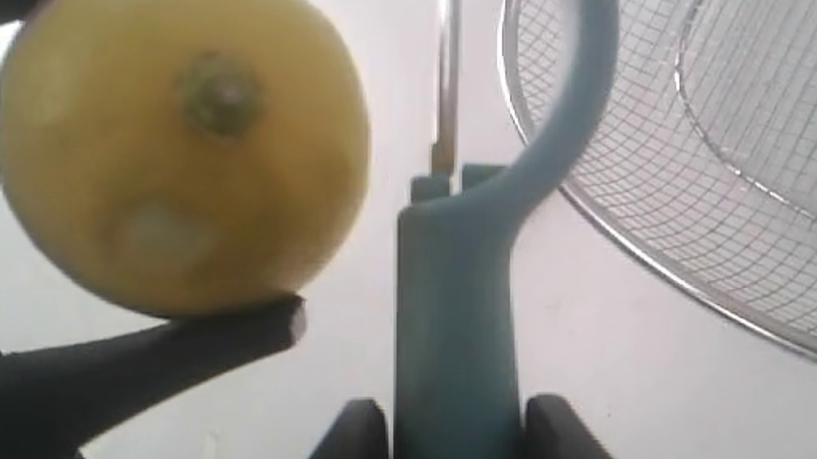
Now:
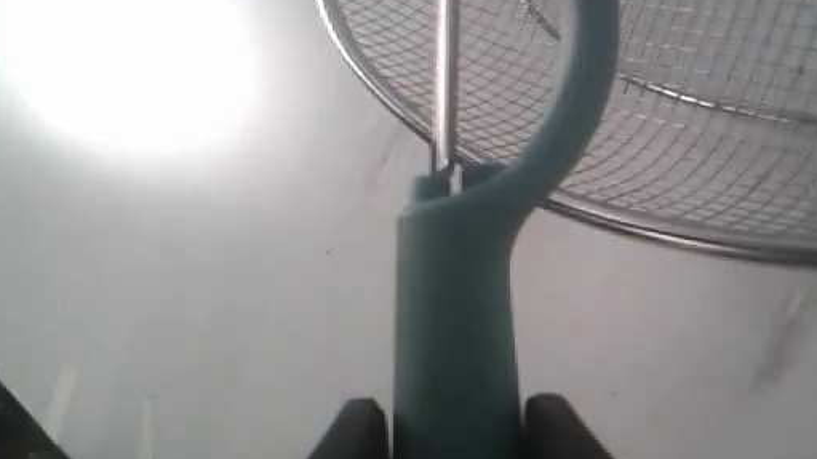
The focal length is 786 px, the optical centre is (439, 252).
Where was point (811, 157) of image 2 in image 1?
out of view
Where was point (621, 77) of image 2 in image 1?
[759, 193]
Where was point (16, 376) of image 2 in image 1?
hidden
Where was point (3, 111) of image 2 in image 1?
hidden
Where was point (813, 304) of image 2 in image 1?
out of view
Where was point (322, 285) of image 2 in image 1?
hidden
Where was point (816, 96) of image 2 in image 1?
out of view
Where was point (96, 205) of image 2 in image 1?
hidden
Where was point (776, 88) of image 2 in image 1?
out of view
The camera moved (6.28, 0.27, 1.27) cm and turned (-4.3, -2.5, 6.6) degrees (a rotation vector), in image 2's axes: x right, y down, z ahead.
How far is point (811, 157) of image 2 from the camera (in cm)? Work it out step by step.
Match in image 1: out of view, so can't triangulate
Estimated depth ≈ 23.1 cm
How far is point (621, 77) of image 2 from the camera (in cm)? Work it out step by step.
Match in image 1: (759, 193)
Lens distortion: small
Without the rotation = (759, 193) rotated by (4.3, 2.5, -6.6) degrees = (791, 92)
Parallax in x = 791 - 621 = 170 px
Pixels from centre = 791 - 439 = 352 px
Depth = (focal length · move right - pixels from centre · move ahead) / parallax = (786 · 6.28 - 352 · 1.27) / 170 = (4936.08 - 447.04) / 170 = 4489.04 / 170 = 26.4 cm
